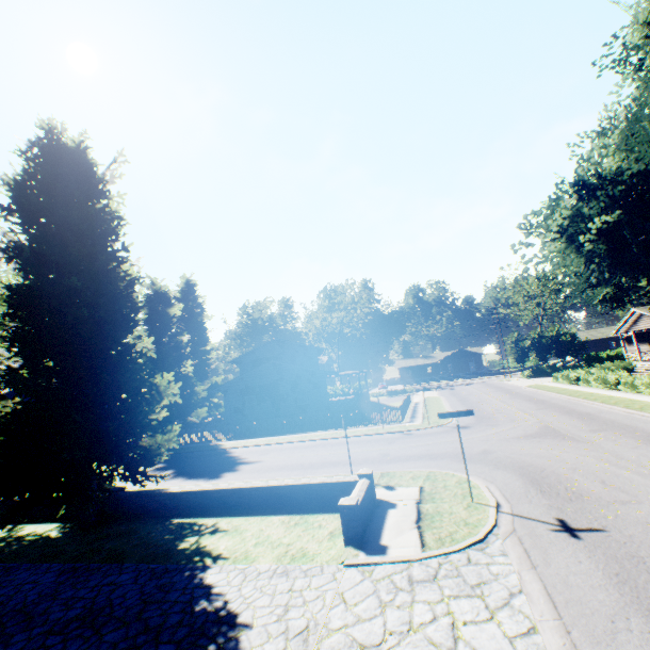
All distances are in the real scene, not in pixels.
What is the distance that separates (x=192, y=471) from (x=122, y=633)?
1375cm

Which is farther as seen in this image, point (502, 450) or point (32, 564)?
point (502, 450)

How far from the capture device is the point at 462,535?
305 inches

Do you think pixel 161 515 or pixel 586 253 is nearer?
pixel 161 515

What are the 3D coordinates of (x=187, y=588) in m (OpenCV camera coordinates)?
(-2.99, 5.71, 7.37)

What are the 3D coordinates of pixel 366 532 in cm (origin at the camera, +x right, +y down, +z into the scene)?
(103, 523, 859)

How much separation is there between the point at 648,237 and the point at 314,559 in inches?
886

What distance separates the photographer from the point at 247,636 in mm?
5670

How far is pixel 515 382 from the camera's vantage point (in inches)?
1836

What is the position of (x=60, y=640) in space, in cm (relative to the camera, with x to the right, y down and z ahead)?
(-486, 580, 624)

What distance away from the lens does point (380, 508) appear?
391 inches

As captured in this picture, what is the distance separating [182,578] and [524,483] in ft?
32.3

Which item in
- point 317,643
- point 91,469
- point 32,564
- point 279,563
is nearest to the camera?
point 317,643

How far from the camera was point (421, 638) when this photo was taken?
198 inches

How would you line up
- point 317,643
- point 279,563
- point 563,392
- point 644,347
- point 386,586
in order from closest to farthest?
point 317,643
point 386,586
point 279,563
point 563,392
point 644,347

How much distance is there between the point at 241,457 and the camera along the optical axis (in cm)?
2115

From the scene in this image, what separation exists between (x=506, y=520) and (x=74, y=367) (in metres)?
13.7

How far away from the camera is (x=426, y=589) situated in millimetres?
6109

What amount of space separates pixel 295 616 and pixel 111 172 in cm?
1786

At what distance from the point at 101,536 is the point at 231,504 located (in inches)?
165

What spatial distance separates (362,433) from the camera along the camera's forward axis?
2312 centimetres

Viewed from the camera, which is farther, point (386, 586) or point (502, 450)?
point (502, 450)

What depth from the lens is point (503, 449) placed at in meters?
14.6
